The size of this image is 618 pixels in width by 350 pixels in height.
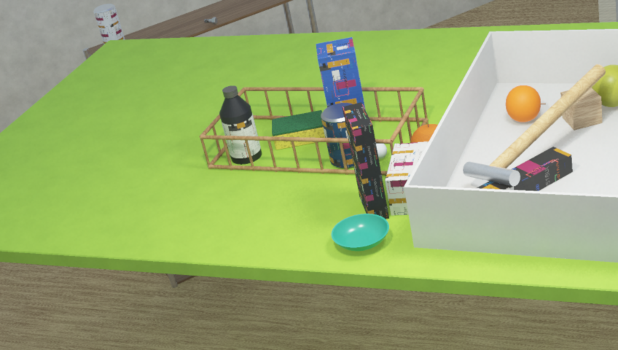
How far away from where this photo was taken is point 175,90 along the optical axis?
7.844ft

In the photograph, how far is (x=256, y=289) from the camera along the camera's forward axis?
319.9 cm

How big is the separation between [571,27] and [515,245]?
886mm

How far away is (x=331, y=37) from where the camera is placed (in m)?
2.49

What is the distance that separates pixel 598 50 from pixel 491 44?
215mm

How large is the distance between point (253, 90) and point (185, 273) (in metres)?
0.53

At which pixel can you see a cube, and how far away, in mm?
(584, 111), 1847 mm

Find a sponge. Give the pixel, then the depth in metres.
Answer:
(297, 128), 2.006 metres

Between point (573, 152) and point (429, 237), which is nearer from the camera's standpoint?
point (429, 237)

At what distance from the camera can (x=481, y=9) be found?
4849mm

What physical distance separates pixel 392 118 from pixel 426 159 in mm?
376

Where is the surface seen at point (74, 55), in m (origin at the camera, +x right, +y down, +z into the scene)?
(-0.959, -0.491, 4.019)

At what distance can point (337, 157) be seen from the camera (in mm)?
1896

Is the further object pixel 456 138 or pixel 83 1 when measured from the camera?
pixel 83 1

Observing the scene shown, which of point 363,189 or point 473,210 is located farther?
point 363,189

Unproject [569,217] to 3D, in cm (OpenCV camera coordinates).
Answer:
(39.7, 6.5, 149.5)

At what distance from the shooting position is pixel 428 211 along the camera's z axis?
1.59 m

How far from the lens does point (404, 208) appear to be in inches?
67.83

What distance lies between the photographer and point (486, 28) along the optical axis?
2354 mm
